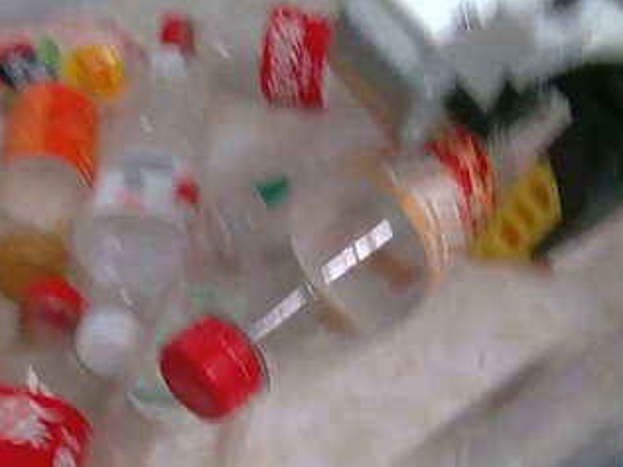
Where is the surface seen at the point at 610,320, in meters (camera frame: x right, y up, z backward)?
(0.163, -0.049, -0.443)

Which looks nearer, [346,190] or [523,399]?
[346,190]

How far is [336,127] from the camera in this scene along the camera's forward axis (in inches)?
22.39

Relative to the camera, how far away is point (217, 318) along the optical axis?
0.763ft

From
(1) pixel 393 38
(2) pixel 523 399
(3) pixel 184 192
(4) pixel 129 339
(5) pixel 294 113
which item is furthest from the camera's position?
(5) pixel 294 113

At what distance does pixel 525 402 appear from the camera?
1.248 feet

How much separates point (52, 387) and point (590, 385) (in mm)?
250

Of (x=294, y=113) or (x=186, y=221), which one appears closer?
(x=186, y=221)

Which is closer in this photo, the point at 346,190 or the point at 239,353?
the point at 239,353

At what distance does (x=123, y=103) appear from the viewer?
504 mm

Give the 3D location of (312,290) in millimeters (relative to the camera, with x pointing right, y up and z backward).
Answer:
(0, -18, -249)

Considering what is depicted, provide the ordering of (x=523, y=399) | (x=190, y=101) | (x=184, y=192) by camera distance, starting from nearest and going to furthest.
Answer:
(x=523, y=399) < (x=184, y=192) < (x=190, y=101)

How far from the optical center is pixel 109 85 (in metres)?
0.529

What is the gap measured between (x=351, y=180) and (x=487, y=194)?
0.053m

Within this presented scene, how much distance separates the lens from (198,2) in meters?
0.701

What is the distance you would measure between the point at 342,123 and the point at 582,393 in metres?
0.274

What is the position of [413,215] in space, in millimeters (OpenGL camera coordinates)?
(31, 5, -250)

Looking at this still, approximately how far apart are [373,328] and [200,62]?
373mm

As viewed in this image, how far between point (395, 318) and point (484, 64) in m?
0.087

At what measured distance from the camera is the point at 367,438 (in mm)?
375

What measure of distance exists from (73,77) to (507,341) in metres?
0.324

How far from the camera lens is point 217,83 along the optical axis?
60.4cm

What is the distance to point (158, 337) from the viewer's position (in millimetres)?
341
